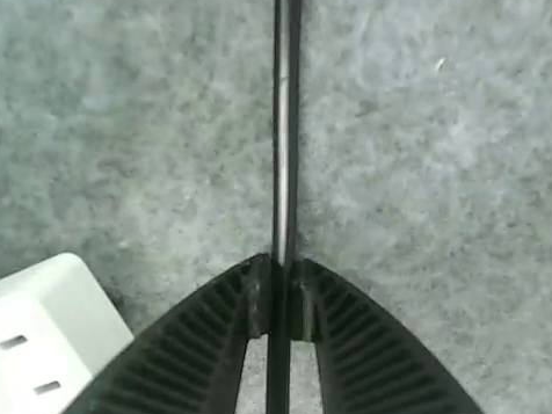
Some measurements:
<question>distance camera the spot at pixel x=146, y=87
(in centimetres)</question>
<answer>12.8 cm</answer>
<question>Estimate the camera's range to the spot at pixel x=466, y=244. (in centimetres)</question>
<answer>14.2 cm</answer>
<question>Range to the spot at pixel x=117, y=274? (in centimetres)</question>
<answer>14.6 cm</answer>
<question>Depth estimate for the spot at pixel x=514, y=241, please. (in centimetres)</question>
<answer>14.2 cm</answer>
